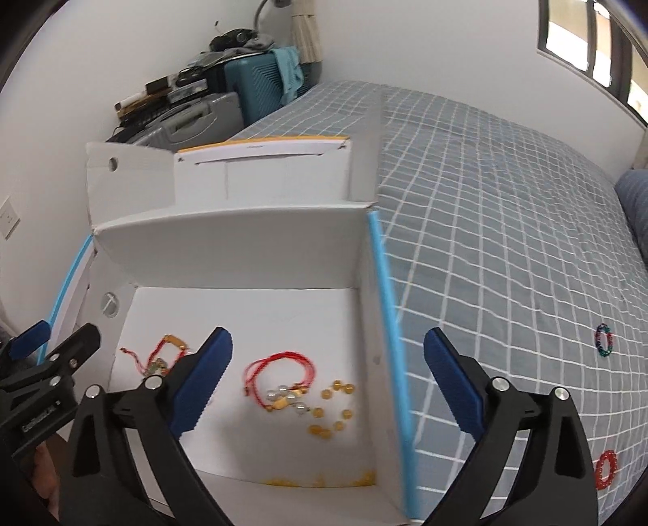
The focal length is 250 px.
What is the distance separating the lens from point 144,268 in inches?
10.20

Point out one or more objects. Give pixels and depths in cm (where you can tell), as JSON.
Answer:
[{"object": "bed", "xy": [506, 202], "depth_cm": 44.3}, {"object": "multicolored ring bracelet", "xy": [604, 340]}]

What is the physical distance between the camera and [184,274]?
0.271 metres

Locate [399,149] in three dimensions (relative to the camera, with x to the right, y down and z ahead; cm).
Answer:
(17.7, -29.2, 57.8)

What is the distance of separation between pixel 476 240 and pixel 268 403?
37.2 centimetres

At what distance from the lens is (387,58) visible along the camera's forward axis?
796mm

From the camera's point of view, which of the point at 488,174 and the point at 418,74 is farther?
the point at 418,74

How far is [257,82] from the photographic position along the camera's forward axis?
2.301ft

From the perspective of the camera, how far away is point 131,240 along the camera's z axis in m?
0.221

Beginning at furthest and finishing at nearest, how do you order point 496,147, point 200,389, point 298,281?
point 496,147 → point 298,281 → point 200,389

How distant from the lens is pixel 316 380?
227mm

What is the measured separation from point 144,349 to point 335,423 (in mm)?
244

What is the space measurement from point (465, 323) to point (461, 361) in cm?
21.3

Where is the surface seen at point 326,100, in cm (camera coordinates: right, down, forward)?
(-1.7, -64.3, 83.2)

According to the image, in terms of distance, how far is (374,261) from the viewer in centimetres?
18.1

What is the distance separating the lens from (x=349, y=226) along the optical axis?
0.222 meters

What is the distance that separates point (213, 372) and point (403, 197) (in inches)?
16.76

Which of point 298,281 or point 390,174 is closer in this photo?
point 298,281
